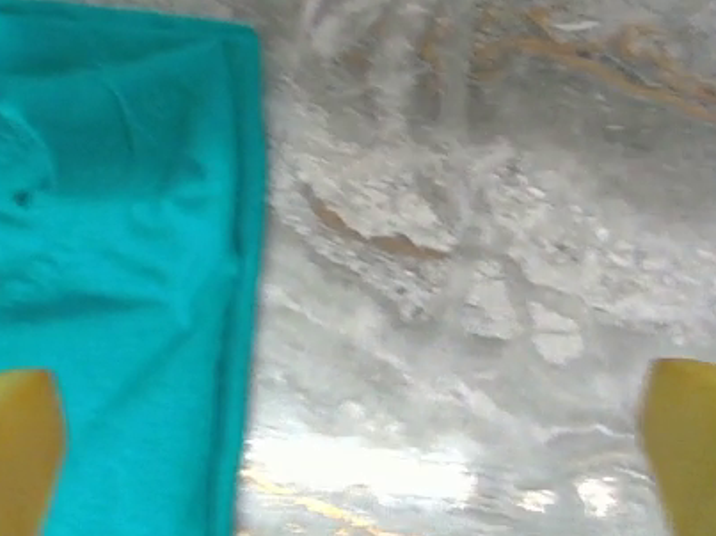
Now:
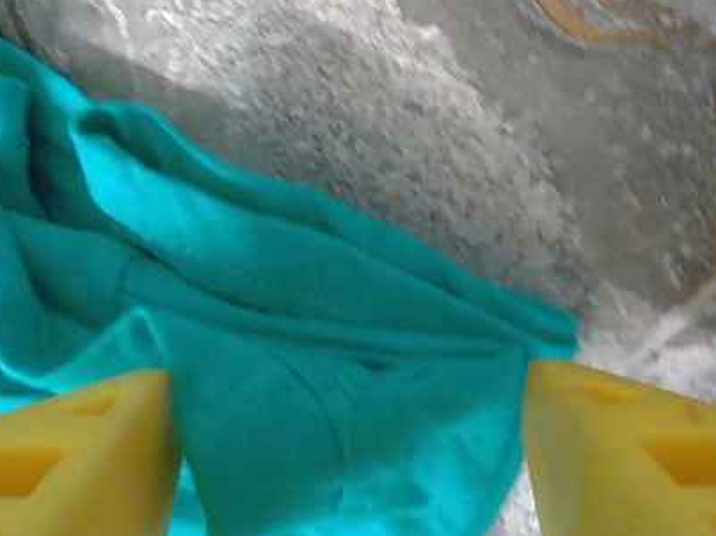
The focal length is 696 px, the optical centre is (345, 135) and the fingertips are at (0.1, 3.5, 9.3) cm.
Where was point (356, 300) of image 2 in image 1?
[111, 52]
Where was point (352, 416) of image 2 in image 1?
[131, 110]
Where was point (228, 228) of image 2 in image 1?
out of view
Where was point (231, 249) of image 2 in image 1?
[7, 44]
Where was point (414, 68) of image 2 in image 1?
out of view
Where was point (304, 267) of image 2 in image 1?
[70, 43]
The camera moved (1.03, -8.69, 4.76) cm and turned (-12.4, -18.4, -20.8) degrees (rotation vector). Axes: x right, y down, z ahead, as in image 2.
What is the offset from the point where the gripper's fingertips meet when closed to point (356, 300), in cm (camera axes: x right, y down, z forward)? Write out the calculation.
Match in image 1: (111, 52)
Lens distortion: small
Without the rotation = (111, 52) rotated by (12.4, 18.4, 20.8) degrees = (405, -138)
Disparity in y = -138 - 300 = -438 px
Pixels from centre = -138 - 135 = -273 px
Depth = (focal length × move down - pixels from centre × move ahead) / disparity = (696 × (-8.69) - (-273) × 4.76) / (-438) = (-6048.24 - (-1299.48)) / (-438) = -4748.76 / (-438) = 10.8 cm
Right of the camera = (x - centre x) × depth / focal length = (356 - 345) × 10.8 / 696 = 0.2 cm
Down from the camera = (y - centre y) × depth / focal length = (300 - 135) × 10.8 / 696 = 2.6 cm
From the fingertips = (right, down, depth) - fingertips = (0.2, 2.6, 10.8) - (0.1, 3.5, 9.3) = (0.1, -0.9, 1.5) cm
Between the fingers? no
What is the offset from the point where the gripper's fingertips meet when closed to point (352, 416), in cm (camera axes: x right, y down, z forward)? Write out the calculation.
Match in image 1: (131, 110)
Lens distortion: small
Without the rotation = (131, 110) rotated by (12.4, 18.4, 20.8) degrees = (403, -73)
Disparity in y = -73 - 416 = -489 px
Pixels from centre = -73 - 135 = -208 px
Depth = (focal length × move down - pixels from centre × move ahead) / disparity = (696 × (-8.69) - (-208) × 4.76) / (-489) = (-6048.24 - (-990.08)) / (-489) = -5058.16 / (-489) = 10.3 cm
Right of the camera = (x - centre x) × depth / focal length = (352 - 345) × 10.3 / 696 = 0.1 cm
Down from the camera = (y - centre y) × depth / focal length = (416 - 135) × 10.3 / 696 = 4.2 cm
From the fingertips = (right, down, depth) - fingertips = (0.1, 4.2, 10.3) - (0.1, 3.5, 9.3) = (0.0, 0.7, 1.0) cm
Between the fingers? maybe
